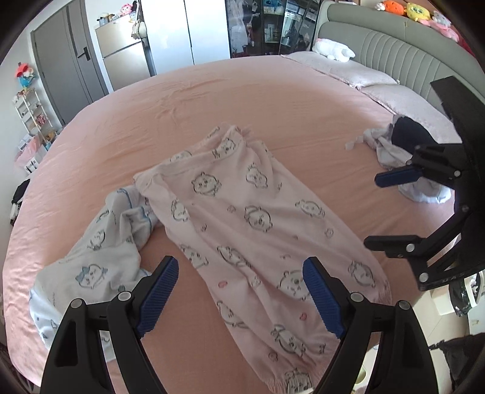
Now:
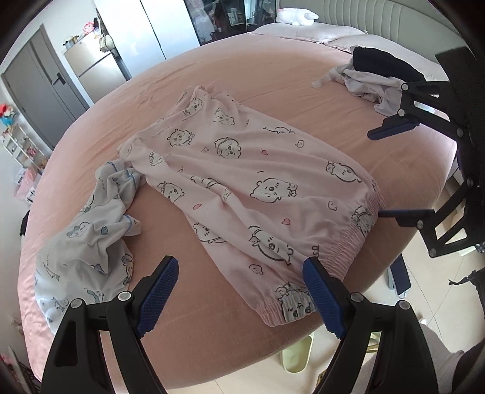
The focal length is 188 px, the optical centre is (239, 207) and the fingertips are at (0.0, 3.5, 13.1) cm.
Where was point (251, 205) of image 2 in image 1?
[275, 296]
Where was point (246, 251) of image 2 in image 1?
[267, 341]
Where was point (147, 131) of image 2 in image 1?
[170, 166]
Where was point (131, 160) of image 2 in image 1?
[148, 198]
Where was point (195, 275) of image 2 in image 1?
[210, 343]
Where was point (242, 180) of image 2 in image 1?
[270, 267]
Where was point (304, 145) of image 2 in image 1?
[333, 235]
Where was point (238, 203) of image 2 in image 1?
[266, 294]
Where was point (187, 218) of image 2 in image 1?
[210, 292]
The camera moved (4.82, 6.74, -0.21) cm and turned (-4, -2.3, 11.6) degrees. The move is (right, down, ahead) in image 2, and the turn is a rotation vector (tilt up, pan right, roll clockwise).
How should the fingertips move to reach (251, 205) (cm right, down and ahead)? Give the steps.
Match in image 1: (275, 296)
Lens distortion: too large to triangulate
Depth by eye ≈ 17.9 cm
Right of the camera = (x - centre x) * depth / focal length = (251 - 239) * 17.9 / 188 = 1.1 cm
Down from the camera = (y - centre y) * depth / focal length = (205 - 207) * 17.9 / 188 = -0.2 cm
From the fingertips = (right, down, depth) - fingertips = (1.1, -0.2, 17.9) - (0.0, 3.5, 13.1) = (1.1, -3.7, 4.8) cm
Is that point where the fingertips would close? no
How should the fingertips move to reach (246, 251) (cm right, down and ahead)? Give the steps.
Match in image 1: (267, 341)
Lens distortion: too large to triangulate
Depth by eye ≈ 14.6 cm
Right of the camera = (x - centre x) * depth / focal length = (246 - 239) * 14.6 / 188 = 0.5 cm
Down from the camera = (y - centre y) * depth / focal length = (251 - 207) * 14.6 / 188 = 3.4 cm
From the fingertips = (right, down, depth) - fingertips = (0.5, 3.4, 14.6) - (0.0, 3.5, 13.1) = (0.5, -0.1, 1.5) cm
Is that point where the fingertips would close? maybe
